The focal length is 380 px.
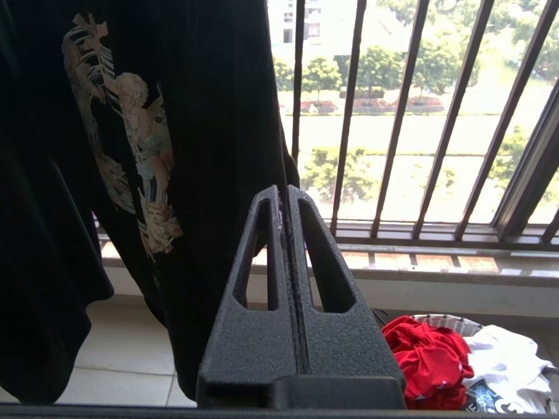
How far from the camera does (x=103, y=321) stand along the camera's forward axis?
4.646 feet

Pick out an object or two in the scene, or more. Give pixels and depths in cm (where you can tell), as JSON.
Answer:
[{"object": "red garment", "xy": [425, 361], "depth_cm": 81.0}, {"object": "laundry basket", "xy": [442, 320]}]

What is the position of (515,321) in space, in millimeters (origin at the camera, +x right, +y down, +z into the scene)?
(831, 398, 1407)

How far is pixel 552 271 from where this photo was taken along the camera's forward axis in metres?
1.271

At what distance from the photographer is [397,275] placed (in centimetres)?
126.4

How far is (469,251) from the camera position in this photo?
4.332ft

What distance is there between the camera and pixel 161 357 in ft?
4.327

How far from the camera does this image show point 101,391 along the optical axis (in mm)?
1226

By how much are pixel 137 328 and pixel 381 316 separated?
91.3 centimetres

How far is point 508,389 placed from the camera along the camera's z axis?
84.1 centimetres

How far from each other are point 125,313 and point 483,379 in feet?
3.958

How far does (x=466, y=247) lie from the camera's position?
1318 mm

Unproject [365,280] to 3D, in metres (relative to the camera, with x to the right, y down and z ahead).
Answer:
(0.277, 0.233, 1.278)
